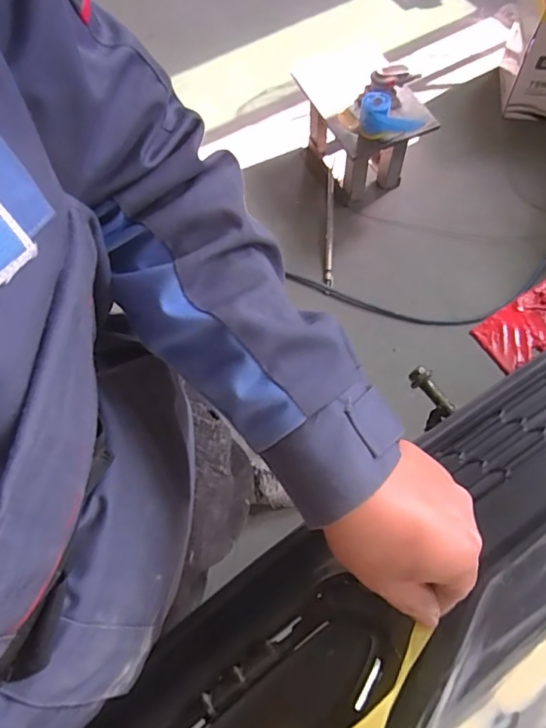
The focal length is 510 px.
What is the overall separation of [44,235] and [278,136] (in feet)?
5.47

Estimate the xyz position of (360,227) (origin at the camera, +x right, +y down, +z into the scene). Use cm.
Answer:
(25.9, -40.4, 146.2)

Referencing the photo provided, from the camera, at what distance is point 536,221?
1364 millimetres

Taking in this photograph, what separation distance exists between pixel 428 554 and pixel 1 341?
21.8cm

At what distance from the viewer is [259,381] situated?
0.892ft

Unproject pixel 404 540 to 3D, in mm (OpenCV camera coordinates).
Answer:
(67, 88, 268)

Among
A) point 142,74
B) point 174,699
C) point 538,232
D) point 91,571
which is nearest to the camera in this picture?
point 142,74

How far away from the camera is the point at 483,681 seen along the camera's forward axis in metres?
0.31

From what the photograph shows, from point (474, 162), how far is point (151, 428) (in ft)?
4.83

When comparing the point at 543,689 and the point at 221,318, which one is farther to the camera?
the point at 543,689

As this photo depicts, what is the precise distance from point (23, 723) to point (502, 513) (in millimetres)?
286

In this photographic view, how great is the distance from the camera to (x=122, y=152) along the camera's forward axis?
25.7cm

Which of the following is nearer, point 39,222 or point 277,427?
point 39,222

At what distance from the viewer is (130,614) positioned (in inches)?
12.03

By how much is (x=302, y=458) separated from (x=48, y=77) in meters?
0.21

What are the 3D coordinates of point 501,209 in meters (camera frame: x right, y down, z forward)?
(0.659, -0.447, 1.409)

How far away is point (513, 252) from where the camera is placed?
4.442 feet

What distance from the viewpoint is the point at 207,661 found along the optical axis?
0.36 meters

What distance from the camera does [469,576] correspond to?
10.88 inches

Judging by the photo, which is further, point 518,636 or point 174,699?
point 174,699

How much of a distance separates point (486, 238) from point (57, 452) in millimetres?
1427

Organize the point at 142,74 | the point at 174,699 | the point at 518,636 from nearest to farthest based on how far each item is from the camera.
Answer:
the point at 142,74 → the point at 518,636 → the point at 174,699

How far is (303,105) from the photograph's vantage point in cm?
155.1
